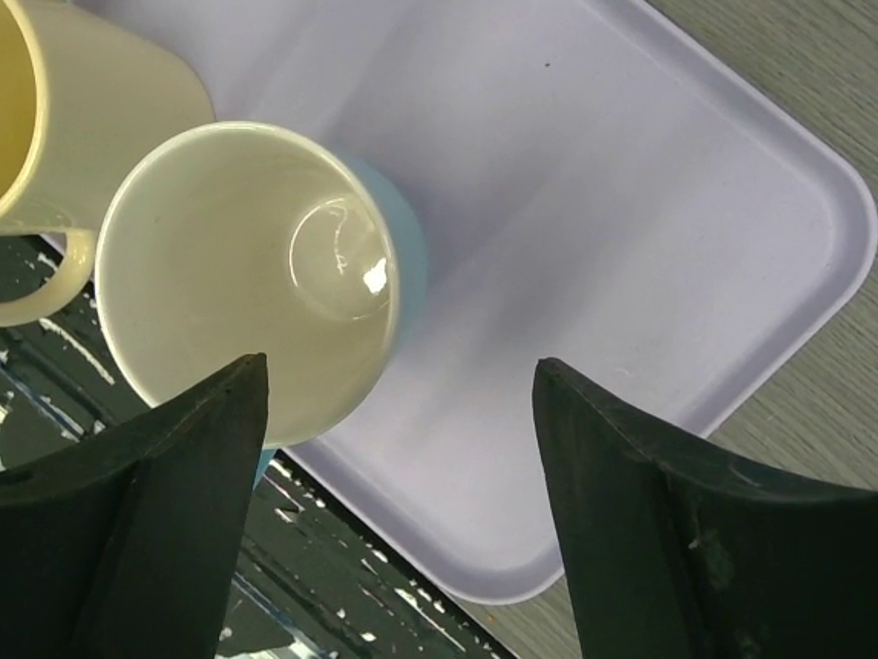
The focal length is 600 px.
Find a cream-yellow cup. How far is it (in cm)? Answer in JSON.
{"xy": [49, 100], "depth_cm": 16.4}
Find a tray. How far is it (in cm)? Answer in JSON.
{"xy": [635, 222], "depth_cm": 22.7}
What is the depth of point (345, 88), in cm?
24.1
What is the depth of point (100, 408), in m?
0.287
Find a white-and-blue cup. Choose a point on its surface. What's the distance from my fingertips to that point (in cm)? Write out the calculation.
Where the fingertips would meet: at (398, 370), depth ≈ 14.9 cm
White-and-blue cup: at (250, 241), depth ≈ 21.9 cm
Forward = object depth - fingertip depth = 21.9 - 14.9 = 7.0 cm
Right of the fingertips ≈ -5.5 cm
Down from the fingertips ≈ -3.9 cm
Distance = √(forward² + right² + down²) = √(7.0² + (-5.5)² + (-3.9)²) = 9.7 cm
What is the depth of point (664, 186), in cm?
22.3
